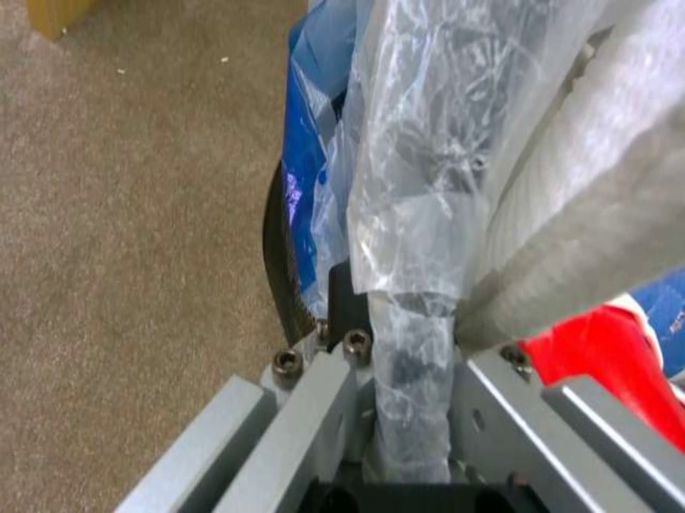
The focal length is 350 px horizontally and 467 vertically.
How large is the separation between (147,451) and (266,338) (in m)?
0.153

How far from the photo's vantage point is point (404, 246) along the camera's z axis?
0.089 metres

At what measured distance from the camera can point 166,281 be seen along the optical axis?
0.402 meters

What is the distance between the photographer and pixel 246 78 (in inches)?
21.60

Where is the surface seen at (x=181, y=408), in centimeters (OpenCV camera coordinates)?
(-17.2, 12.0, 37.0)

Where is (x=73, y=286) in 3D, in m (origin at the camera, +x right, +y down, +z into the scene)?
(-0.283, 0.022, 0.361)

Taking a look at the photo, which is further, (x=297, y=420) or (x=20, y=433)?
(x=20, y=433)

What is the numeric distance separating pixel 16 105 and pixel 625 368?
0.556 m

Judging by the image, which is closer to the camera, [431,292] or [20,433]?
[431,292]

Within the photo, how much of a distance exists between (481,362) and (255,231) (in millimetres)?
420

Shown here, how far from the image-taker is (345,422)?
85 millimetres

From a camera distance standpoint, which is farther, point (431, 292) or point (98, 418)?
point (98, 418)

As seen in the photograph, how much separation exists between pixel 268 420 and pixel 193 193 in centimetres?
41.6

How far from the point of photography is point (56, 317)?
1.138ft

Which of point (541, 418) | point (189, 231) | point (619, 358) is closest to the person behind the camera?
point (541, 418)

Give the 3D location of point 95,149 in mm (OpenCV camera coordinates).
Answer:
(-293, -98, 408)

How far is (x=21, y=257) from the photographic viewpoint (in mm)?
349

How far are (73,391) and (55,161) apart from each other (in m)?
0.197

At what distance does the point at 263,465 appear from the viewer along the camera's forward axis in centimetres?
6.3

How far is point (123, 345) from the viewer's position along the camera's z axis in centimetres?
36.4

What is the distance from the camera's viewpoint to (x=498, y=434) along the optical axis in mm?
78

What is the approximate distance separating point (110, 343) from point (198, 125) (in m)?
0.244

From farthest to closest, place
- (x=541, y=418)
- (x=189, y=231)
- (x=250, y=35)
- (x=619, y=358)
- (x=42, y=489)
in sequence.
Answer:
(x=250, y=35) → (x=189, y=231) → (x=42, y=489) → (x=619, y=358) → (x=541, y=418)
